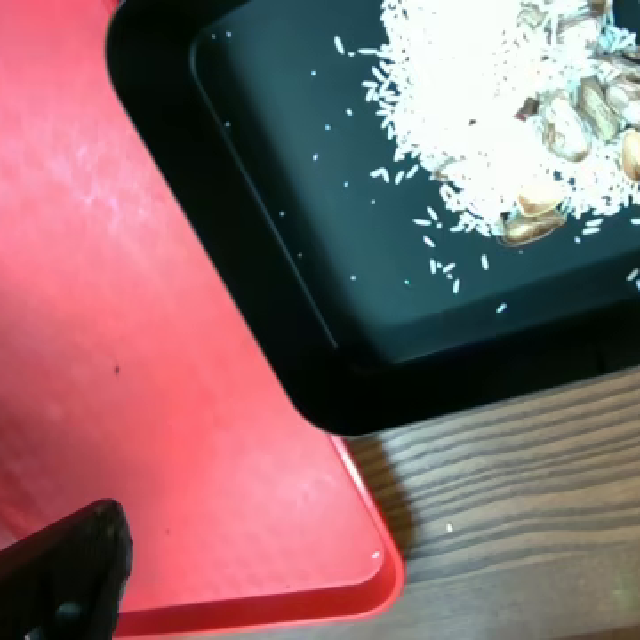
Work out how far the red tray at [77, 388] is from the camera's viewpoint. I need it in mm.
327 millimetres.

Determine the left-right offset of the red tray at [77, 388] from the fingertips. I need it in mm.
Left by 188 millimetres.

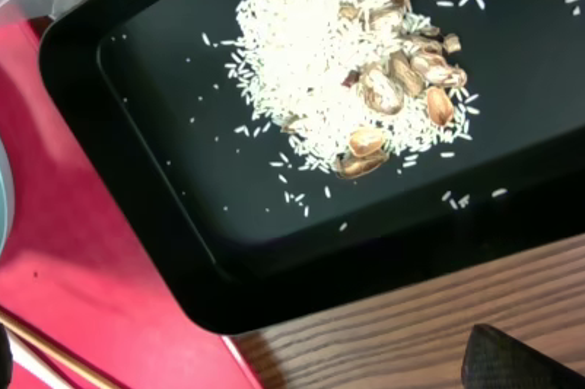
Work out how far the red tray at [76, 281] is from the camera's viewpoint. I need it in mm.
324 millimetres.

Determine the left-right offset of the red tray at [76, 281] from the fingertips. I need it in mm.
Left by 111 millimetres.

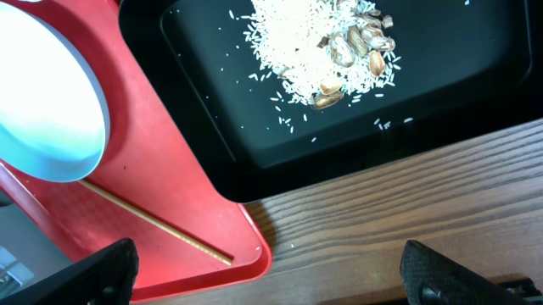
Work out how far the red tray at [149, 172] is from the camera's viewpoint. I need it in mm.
307 millimetres.

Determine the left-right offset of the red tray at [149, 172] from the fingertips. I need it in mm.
Left by 135 millimetres.

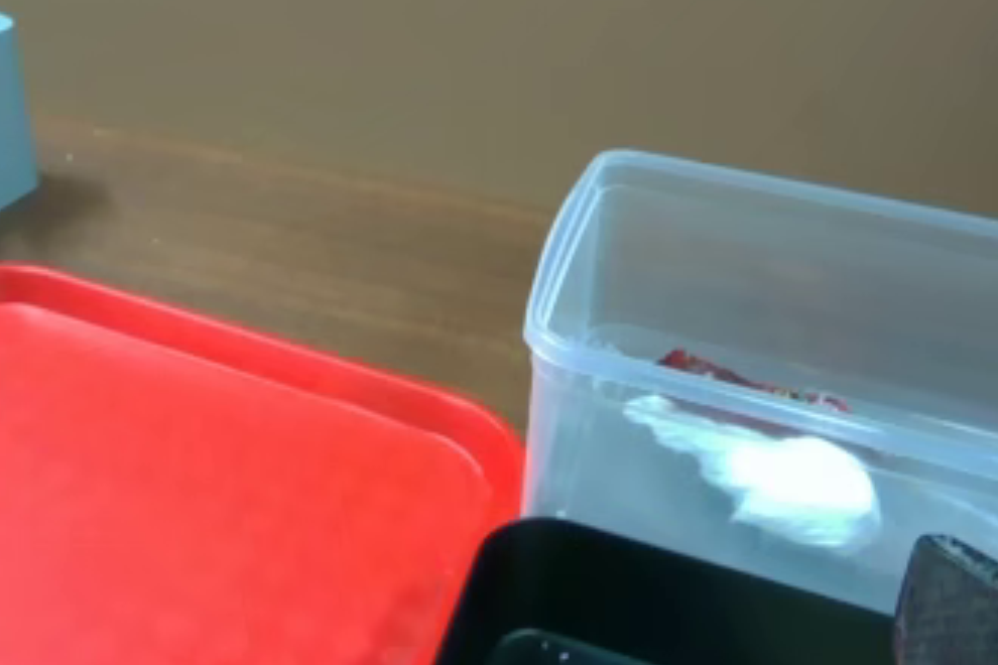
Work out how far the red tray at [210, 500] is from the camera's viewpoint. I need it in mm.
365 millimetres.

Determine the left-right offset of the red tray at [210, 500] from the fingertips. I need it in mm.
Left by 82 millimetres.

